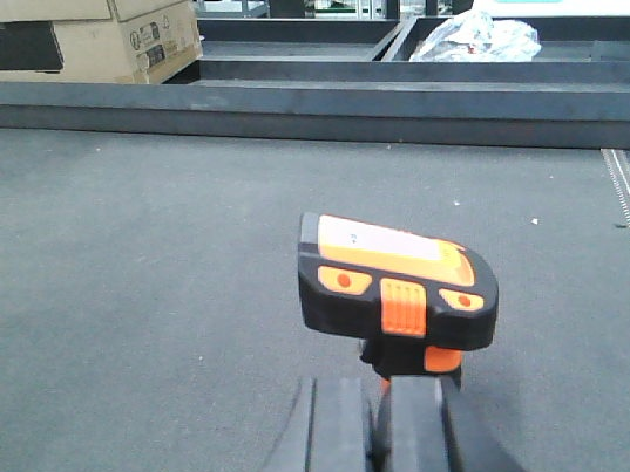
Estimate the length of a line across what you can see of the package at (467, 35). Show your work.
True size ≈ 28.0 cm
Endpoints: (429, 35), (536, 35)
Size in pixels = 536 - 429 = 107 px
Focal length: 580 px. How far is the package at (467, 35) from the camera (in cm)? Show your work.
Distance = focal length × true size / size in pixels = 580 × 28.0 / 107 = 151.8 cm
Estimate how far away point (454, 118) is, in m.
0.816
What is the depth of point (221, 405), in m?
0.436
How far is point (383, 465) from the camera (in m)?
0.089
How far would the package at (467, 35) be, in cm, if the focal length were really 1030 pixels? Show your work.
Distance = focal length × true size / size in pixels = 1030 × 28.0 / 107 = 269.5 cm
